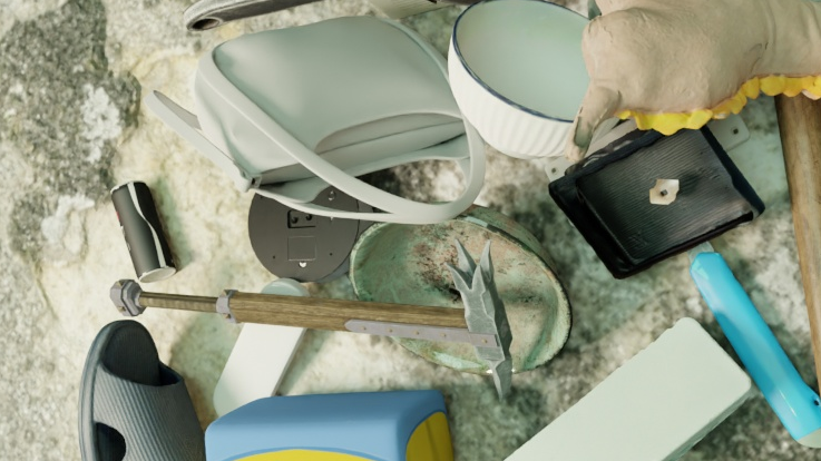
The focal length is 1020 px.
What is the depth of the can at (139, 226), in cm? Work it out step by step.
Endpoints: (127, 181), (160, 280)
Physical size ≈ 8.6 cm
Apparent size = √((160 − 127)² + (280 − 181)²) = 104 px
Depth = focal length × physical size ÷ apparent size = 1020 × 8.6 ÷ 104 = 84.3 cm
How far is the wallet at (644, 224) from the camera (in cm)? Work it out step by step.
Endpoints: (580, 234), (726, 152)
Physical size ≈ 11.0 cm
Apparent size = √((726 − 580)² + (234 − 152)²) = 167 px
Depth = focal length × physical size ÷ apparent size = 1020 × 11.0 ÷ 167 = 67.2 cm
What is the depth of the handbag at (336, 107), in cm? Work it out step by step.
Endpoints: (148, 107), (477, 133)
Physical size ≈ 21.8 cm
Apparent size = √((477 − 148)² + (133 − 107)²) = 330 px
Depth = focal length × physical size ÷ apparent size = 1020 × 21.8 ÷ 330 = 67.4 cm
